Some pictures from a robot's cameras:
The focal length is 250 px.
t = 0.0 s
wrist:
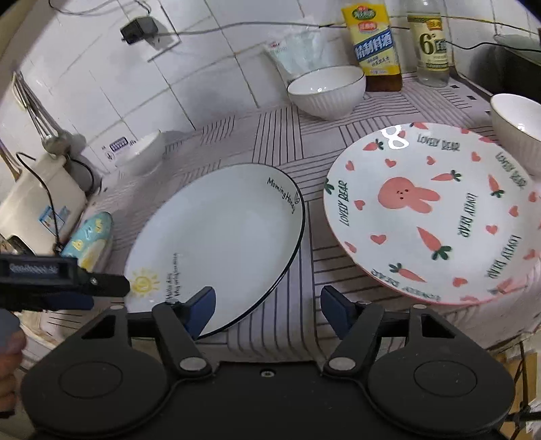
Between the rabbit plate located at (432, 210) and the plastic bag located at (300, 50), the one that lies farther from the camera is the plastic bag.
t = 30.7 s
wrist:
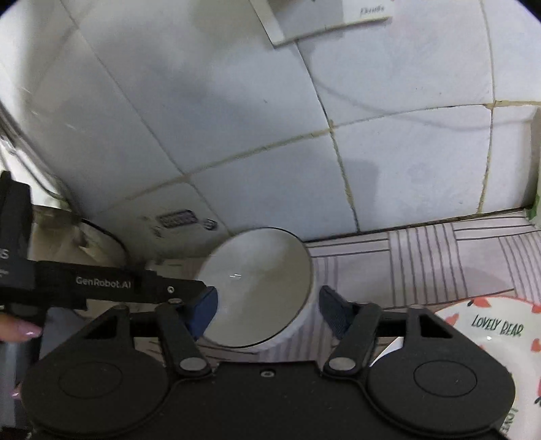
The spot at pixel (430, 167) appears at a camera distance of 7.2in.
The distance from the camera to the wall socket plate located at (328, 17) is 4.4in.
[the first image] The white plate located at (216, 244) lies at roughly 9.8in from the camera.
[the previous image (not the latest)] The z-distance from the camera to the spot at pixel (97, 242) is 14.6in.
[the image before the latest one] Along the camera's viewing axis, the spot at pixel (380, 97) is 13.1in out.
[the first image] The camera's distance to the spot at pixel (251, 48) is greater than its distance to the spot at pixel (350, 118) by 2.1in.
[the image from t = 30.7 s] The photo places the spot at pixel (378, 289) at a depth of 8.0in.
